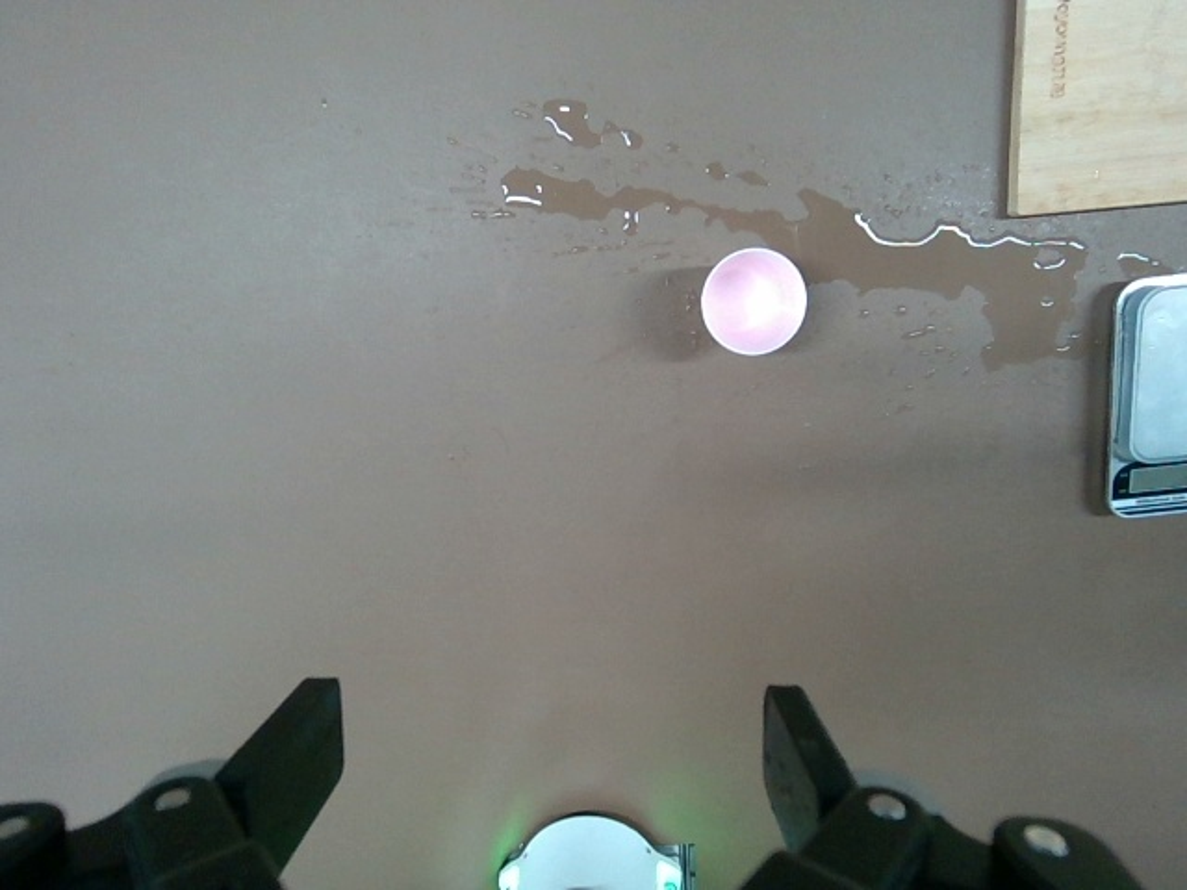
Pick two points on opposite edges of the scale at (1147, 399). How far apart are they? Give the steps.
Actual size ≈ 20.3 cm
Opposite edges: (1146, 279), (1146, 516)
Size in pixels = 516 - 279 = 237 px
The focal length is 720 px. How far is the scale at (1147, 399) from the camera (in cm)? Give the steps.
Depth = focal length * actual size / size in pixels = 720 * 20.3 / 237 = 61.7 cm
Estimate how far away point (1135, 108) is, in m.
0.550
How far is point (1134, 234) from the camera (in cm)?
58.3
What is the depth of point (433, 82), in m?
0.571
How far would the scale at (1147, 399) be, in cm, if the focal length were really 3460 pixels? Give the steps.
Depth = focal length * actual size / size in pixels = 3460 * 20.3 / 237 = 296.4 cm
